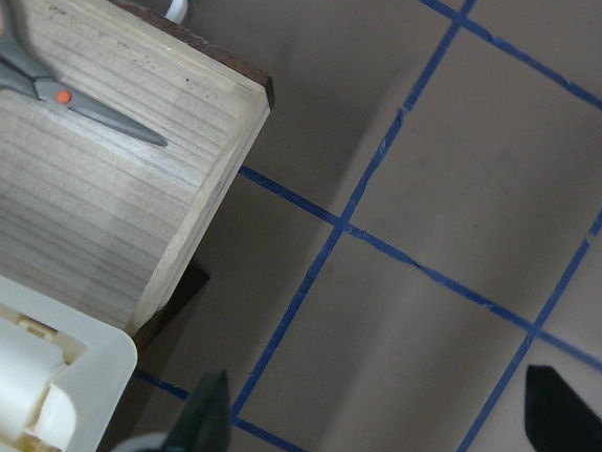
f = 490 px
Operator: How far ahead of the fingertips, along the approach axis, is the handle at pixel (13, 51)?
a. 116mm b. 217mm c. 407mm
Robot: b.
Operator: My fingers vs the handle at pixel (13, 51): how far apart, left to right?
a. 254mm left b. 254mm right
Robot: a.
Operator: How far up or down in the gripper frame must the TCP shift to be aligned with the handle at pixel (13, 51)?
a. 147mm down b. 147mm up
Robot: b.
